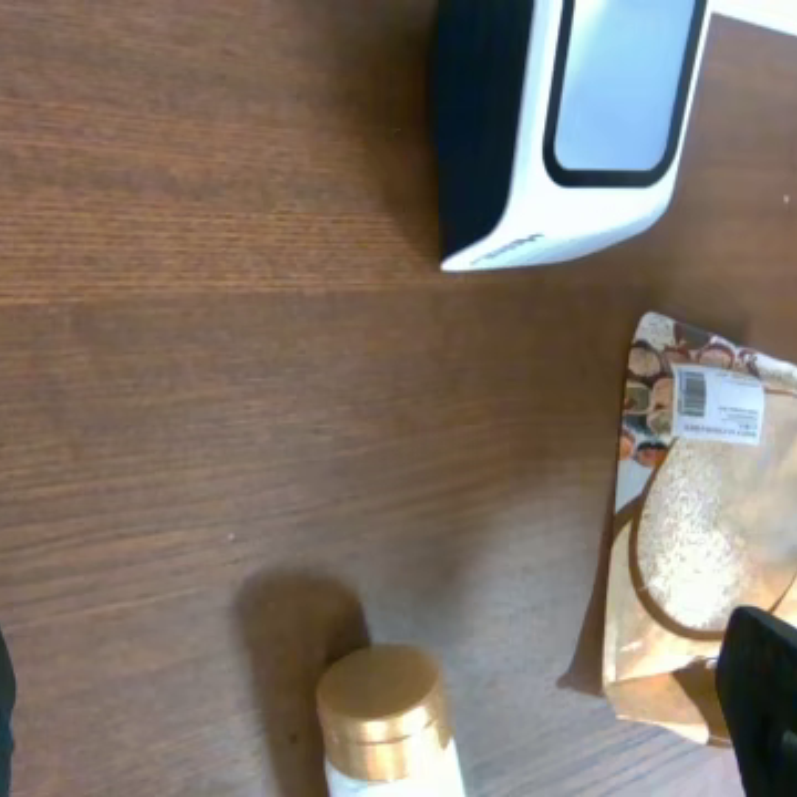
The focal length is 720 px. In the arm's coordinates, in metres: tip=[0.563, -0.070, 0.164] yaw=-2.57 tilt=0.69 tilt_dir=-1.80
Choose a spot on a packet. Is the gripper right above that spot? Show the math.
Packet: at (738, 490)
Where the gripper would land: (106, 496)
Offset right in the image ≈ 0.303 m
Offset up in the image ≈ -0.011 m
Image right, in the arm's axes = (cos(yaw), sin(yaw)) = (cos(-2.57), sin(-2.57)) = (-0.841, -0.541)
Image up, in the arm's axes = (-sin(yaw), cos(yaw)) = (0.541, -0.841)
Move = offset right × image right + offset up × image up = 0.303 × (-0.841, -0.541) + (-0.011) × (0.541, -0.841) = (-0.261, -0.155) m
Goal = tip + move = (0.563, -0.070) + (-0.261, -0.155) = (0.302, -0.225) m
Length of the move = √((-0.261)² + (-0.155)²) = 0.304 m
Lined up (within 0.02 m)? 0.304 ≥ 0.02, so no
